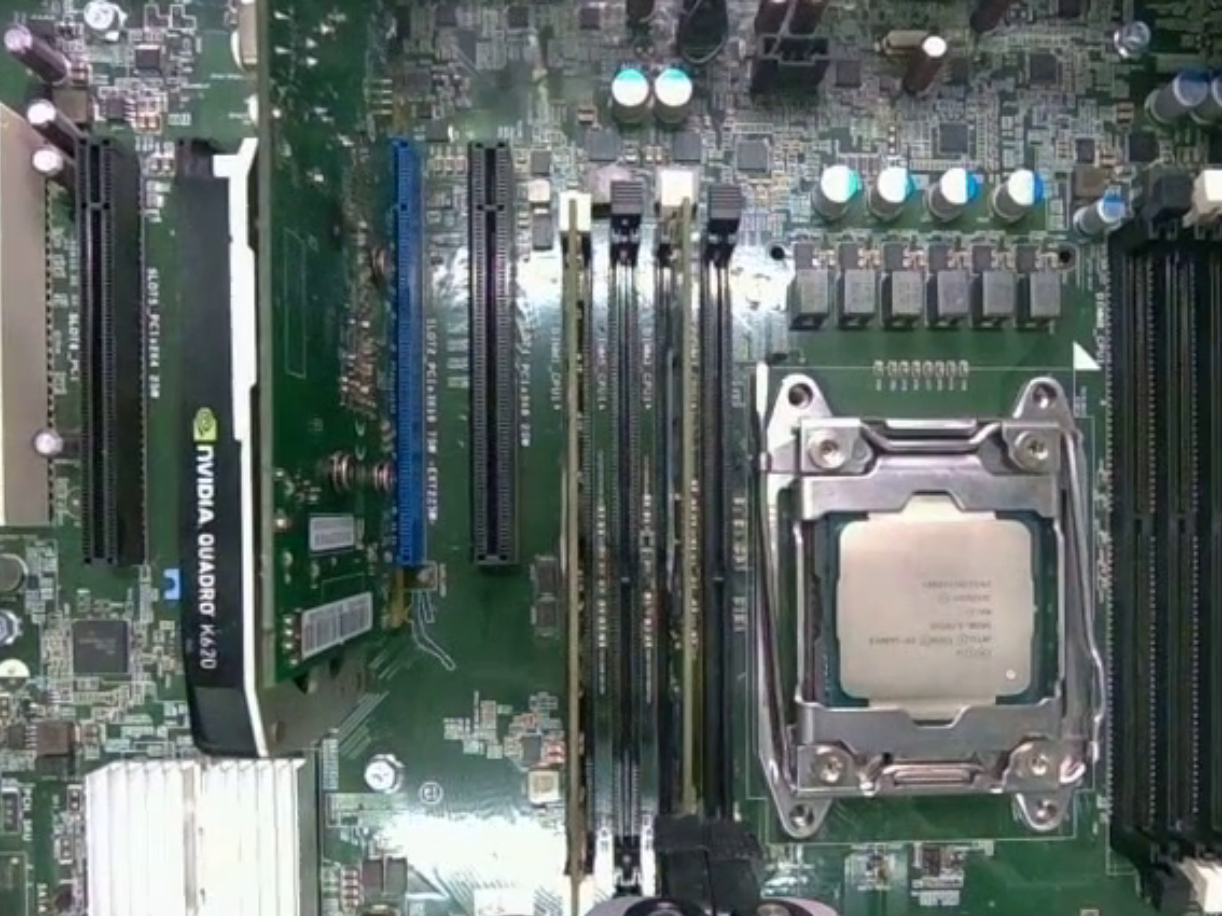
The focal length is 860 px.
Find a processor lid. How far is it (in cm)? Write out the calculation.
Position in the image: (938, 613)
Edges: (936, 498), (936, 716)
Span in the image = 716 - 498 = 218 px
True span ≈ 4.8 cm
Distance = focal length * true span / span in the image = 860 * 4.8 / 218 = 18.9 cm
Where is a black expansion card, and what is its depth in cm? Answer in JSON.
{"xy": [216, 429], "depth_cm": 11.8}
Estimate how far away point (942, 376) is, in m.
0.192
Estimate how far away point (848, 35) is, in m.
0.191
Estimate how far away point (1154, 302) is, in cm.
19.3
